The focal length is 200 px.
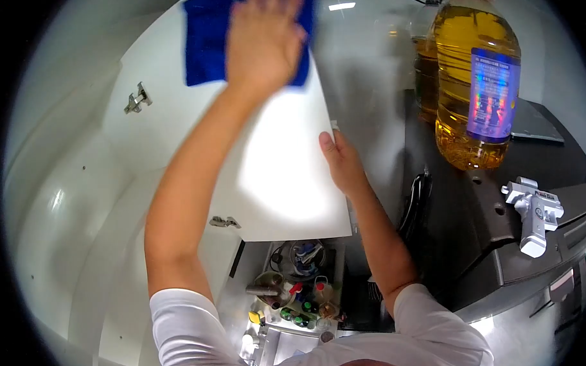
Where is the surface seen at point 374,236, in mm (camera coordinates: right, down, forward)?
(158, 106, 355)

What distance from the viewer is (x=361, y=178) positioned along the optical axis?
0.355 meters

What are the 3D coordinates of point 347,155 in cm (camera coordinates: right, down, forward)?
(9.8, -5.1, 35.0)

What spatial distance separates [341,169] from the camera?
1.135 feet

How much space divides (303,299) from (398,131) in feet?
3.592

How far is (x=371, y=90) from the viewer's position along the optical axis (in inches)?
22.97

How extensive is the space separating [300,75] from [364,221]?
0.937 feet

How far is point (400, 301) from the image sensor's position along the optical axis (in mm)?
273

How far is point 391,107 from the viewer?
2.006 ft

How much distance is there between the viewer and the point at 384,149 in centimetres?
76.2

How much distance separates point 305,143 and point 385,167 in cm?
60.2

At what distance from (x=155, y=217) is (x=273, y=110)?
0.826 feet

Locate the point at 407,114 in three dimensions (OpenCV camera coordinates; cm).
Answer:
(42.1, -26.2, 61.6)

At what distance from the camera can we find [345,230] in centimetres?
53.1

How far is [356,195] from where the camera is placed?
35.3cm

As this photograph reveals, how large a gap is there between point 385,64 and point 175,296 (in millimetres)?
753

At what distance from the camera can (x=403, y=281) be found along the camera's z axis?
0.327 meters

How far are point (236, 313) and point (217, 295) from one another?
699 mm
